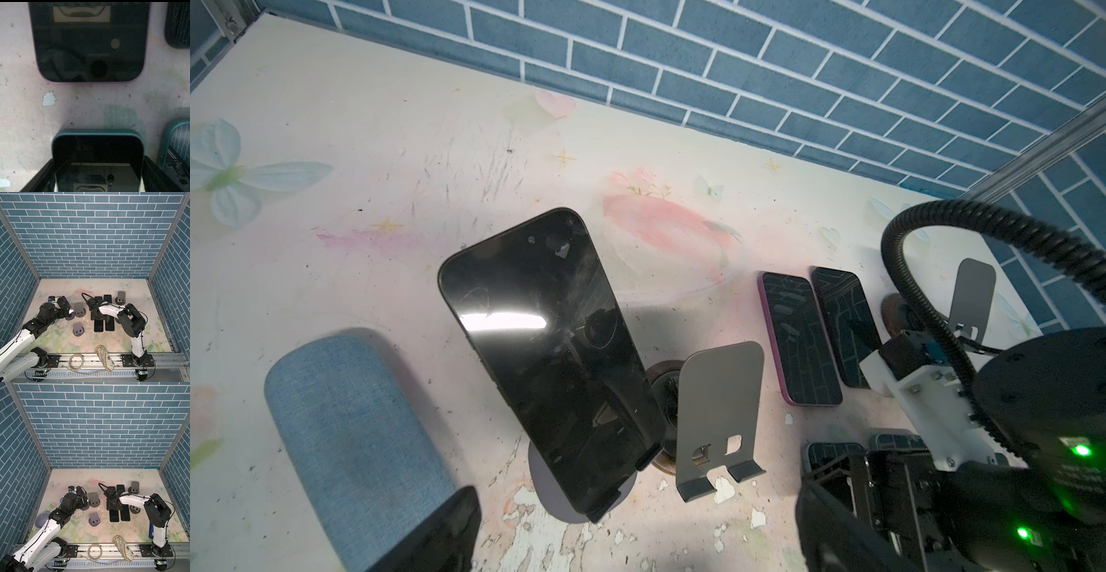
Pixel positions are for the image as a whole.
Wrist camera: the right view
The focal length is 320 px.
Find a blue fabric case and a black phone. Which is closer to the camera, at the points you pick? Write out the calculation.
Blue fabric case: pixel (353, 436), depth ~ 19.5 cm
Black phone: pixel (552, 356), depth ~ 15.8 cm
Depths: 15.8 < 19.5
Closer: black phone
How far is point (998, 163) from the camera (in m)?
0.603
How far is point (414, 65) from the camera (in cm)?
39.0
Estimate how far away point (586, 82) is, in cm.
47.0
